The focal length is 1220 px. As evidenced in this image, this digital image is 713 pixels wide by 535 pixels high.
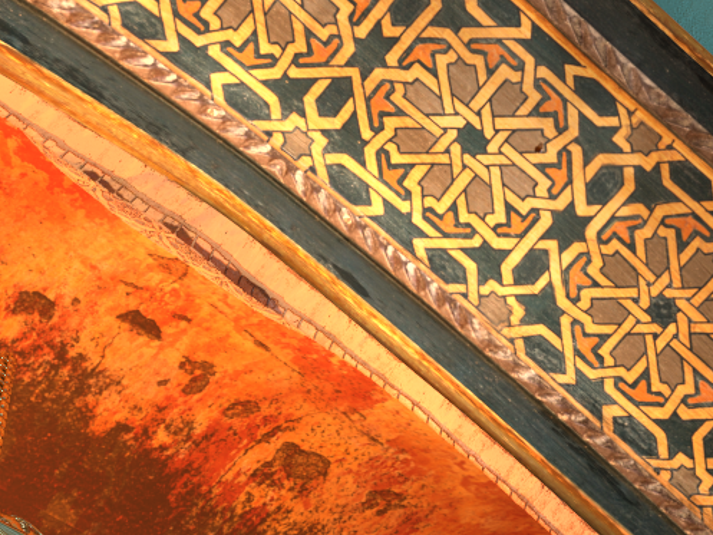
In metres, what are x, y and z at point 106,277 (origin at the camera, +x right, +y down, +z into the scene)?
(-0.78, 0.04, 4.07)

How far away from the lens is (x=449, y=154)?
3314 mm

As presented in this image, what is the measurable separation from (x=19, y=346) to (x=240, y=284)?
118 cm

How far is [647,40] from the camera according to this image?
323 cm

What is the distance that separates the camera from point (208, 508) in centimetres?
458

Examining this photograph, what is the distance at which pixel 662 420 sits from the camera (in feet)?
10.5

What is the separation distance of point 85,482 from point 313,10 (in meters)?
2.03

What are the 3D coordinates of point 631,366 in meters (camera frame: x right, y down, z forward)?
(0.74, 0.26, 3.24)

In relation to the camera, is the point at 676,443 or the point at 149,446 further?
the point at 149,446

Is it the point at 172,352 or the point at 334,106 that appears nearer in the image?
the point at 334,106

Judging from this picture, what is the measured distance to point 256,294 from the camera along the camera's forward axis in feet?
11.2

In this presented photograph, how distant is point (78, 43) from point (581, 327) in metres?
1.42

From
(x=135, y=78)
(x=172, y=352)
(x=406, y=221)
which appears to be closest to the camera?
(x=135, y=78)

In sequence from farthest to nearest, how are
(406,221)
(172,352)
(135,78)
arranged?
(172,352)
(406,221)
(135,78)

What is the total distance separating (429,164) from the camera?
10.9 feet

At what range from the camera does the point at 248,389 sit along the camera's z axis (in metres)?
4.31

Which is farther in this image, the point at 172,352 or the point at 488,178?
the point at 172,352

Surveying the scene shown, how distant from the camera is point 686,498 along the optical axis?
125 inches

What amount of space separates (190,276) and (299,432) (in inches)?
32.3

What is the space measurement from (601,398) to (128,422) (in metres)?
1.87

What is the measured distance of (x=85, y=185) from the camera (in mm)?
3484

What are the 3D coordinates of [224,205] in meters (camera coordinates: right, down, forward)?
(-0.34, -0.15, 3.36)

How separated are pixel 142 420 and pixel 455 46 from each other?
1.87 m
